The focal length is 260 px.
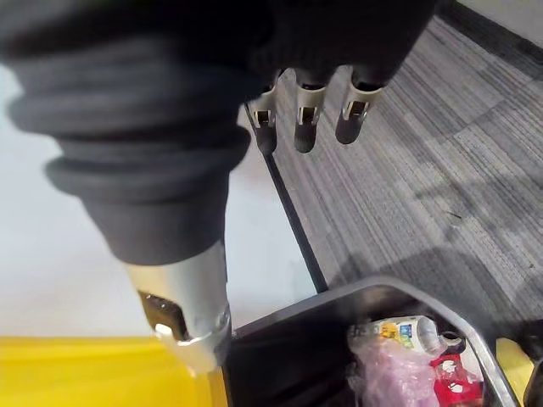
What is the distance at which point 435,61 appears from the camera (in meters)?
0.622

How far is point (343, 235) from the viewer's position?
69.3cm

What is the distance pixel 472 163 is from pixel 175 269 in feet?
2.169

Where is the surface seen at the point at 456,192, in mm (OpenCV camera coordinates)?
(404, -44, 537)

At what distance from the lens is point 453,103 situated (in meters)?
0.572

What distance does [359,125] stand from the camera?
16.2 centimetres

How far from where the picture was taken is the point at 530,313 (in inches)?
16.65

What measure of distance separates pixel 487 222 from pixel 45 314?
0.726m

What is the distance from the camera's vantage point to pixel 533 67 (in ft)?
1.603

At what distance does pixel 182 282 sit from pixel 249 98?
4.6cm

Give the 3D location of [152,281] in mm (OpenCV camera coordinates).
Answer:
(-27, 17, 62)

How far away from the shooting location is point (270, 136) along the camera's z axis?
6.41 inches

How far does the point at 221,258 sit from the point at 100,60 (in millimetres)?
49

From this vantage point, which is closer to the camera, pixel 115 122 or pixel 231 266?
pixel 115 122

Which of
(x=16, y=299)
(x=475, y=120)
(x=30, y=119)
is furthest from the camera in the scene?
(x=475, y=120)

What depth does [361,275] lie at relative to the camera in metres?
0.635

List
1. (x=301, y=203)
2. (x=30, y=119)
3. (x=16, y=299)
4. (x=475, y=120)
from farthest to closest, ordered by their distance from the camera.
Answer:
(x=301, y=203) → (x=475, y=120) → (x=16, y=299) → (x=30, y=119)

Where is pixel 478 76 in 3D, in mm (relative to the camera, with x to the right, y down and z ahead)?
(464, -297, 548)

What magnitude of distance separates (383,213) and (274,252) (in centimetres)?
29.9

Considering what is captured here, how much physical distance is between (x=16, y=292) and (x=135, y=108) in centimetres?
39.0

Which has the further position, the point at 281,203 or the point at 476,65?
the point at 281,203

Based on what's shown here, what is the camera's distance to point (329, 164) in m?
0.774

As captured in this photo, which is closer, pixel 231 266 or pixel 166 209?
pixel 166 209
